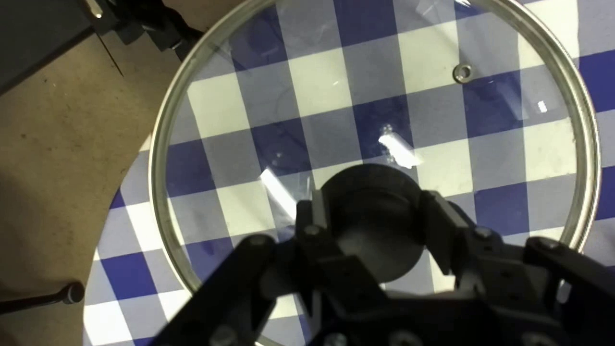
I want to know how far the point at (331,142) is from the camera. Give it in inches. about 10.8 inches
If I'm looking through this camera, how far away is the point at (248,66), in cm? about 26.3 centimetres
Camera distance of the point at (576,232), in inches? about 7.7 inches
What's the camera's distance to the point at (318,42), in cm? about 25.5 centimetres
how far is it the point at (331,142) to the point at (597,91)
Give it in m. about 0.194 metres
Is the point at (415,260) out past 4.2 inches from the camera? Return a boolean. true
